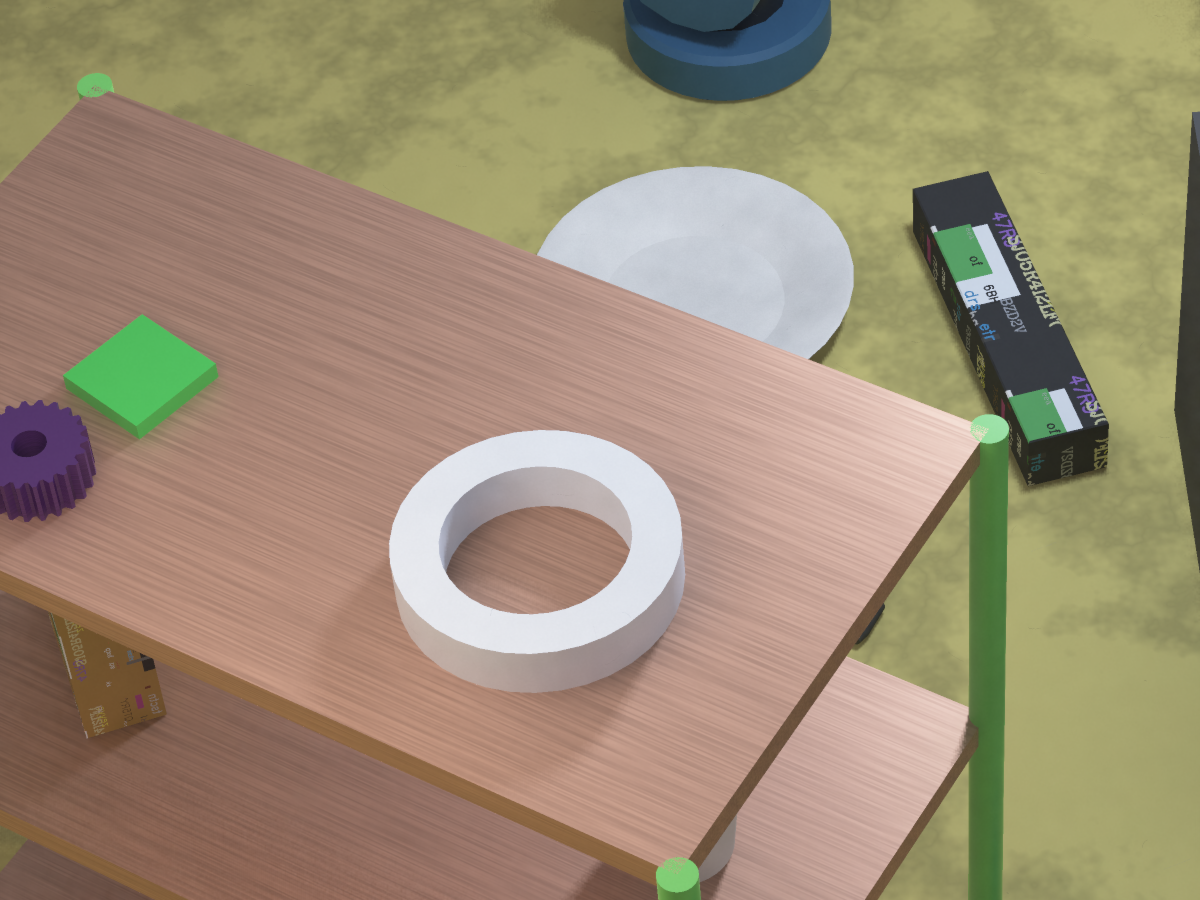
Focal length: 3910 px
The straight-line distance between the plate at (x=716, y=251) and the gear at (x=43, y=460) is 2 feet.
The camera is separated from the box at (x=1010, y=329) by 7 feet.
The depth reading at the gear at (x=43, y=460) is 5 feet.
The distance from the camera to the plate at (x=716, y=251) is 7 feet.
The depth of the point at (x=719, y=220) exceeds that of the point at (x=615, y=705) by 2 feet.
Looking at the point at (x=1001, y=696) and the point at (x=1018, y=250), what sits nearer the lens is the point at (x=1001, y=696).
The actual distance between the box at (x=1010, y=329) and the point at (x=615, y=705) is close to 2 feet.
